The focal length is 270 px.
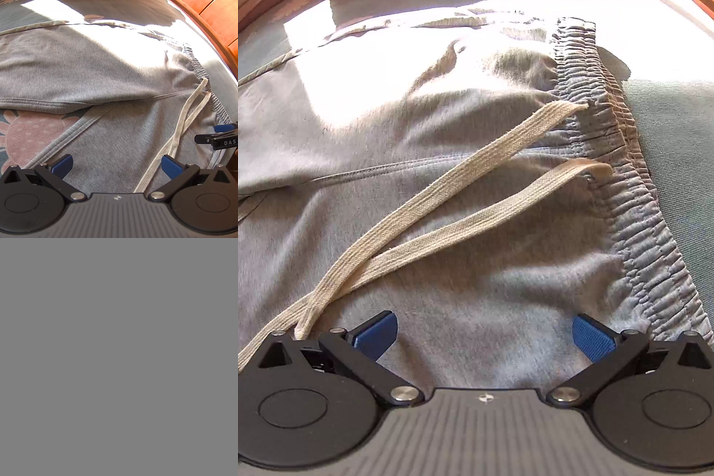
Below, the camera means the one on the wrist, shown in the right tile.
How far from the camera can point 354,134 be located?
19.0 cm

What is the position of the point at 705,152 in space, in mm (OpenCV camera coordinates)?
(201, -79, 170)

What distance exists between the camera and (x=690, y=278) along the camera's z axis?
0.405 feet

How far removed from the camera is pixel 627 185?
14.9 cm

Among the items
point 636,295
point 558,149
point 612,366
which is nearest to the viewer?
point 612,366

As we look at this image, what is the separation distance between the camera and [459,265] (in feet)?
0.53

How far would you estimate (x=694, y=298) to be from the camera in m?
0.12

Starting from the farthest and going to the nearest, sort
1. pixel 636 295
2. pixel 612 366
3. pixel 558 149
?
pixel 558 149 > pixel 636 295 > pixel 612 366

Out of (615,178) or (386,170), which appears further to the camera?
(386,170)

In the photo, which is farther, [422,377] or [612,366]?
[422,377]

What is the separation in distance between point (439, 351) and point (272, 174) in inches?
7.81

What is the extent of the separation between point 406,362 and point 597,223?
14.2 centimetres

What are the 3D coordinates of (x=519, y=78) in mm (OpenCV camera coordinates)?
(34, -132, 197)

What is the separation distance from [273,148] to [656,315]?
1.151ft

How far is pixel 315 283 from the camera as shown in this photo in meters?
0.17

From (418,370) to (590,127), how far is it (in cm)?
18.8

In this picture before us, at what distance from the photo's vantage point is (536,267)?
156 mm

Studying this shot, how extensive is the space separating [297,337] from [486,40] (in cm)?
29.0

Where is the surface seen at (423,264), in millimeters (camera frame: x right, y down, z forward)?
(-32, 16, 162)

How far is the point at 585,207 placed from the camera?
0.16 metres

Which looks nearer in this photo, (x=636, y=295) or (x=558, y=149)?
(x=636, y=295)

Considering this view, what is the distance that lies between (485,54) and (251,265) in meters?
0.27

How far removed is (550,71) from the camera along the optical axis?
0.18 m
